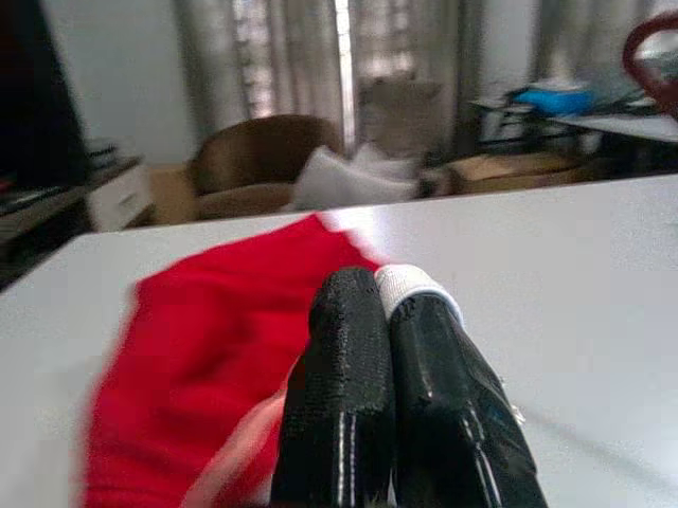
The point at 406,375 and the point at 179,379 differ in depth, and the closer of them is the point at 406,375.
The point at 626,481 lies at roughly 26.4 cm from the camera.
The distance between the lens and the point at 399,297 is 8.1 cm.
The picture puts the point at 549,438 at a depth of 29.5 cm.
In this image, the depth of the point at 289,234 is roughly 47.6 cm.
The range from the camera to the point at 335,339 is 6.8 cm.
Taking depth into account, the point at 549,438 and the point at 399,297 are 27.7 cm apart.
